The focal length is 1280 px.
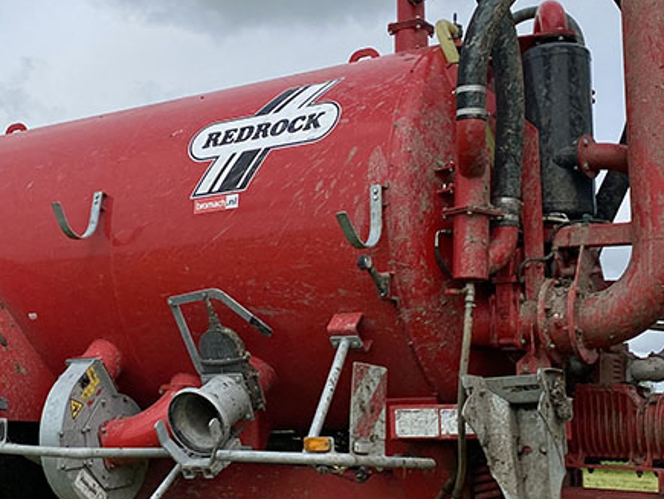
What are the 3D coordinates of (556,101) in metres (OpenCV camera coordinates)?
(0.90, -0.60, 5.26)

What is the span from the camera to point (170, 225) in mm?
5600

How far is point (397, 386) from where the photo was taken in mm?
5215

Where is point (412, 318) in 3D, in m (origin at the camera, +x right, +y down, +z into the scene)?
(0.31, 0.26, 4.98)

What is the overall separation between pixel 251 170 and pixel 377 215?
747mm

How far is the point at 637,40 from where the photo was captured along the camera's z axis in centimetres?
481

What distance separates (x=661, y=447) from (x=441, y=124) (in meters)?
1.48

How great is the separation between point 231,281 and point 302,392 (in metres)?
0.58

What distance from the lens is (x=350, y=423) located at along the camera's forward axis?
16.4 feet

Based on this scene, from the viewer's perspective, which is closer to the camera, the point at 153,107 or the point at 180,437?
the point at 180,437

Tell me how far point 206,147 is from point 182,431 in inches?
50.4

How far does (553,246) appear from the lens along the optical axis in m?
5.06

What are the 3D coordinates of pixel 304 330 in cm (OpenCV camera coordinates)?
(-12, 33, 529)

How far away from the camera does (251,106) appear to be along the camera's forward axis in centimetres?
572

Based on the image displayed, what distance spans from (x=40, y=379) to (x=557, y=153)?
267cm

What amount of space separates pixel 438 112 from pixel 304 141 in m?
0.57

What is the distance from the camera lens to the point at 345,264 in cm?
506

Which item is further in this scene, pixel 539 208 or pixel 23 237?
pixel 23 237

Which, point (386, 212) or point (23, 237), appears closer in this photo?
point (386, 212)

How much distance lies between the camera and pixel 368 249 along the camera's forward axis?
196 inches

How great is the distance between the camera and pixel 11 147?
6.58 metres
